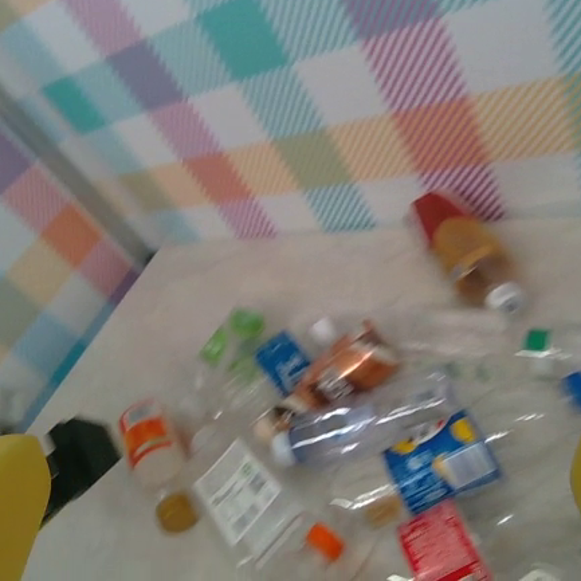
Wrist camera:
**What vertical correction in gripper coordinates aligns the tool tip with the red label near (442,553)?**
It's 26.2 cm down in the gripper's frame.

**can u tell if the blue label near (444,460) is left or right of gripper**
Going by the photo, right.

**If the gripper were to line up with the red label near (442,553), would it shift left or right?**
My answer: right.

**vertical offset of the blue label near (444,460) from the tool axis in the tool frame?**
Move 24.2 cm down.

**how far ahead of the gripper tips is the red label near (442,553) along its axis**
16.3 cm from the fingertips.

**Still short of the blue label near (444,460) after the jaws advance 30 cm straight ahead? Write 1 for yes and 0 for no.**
0

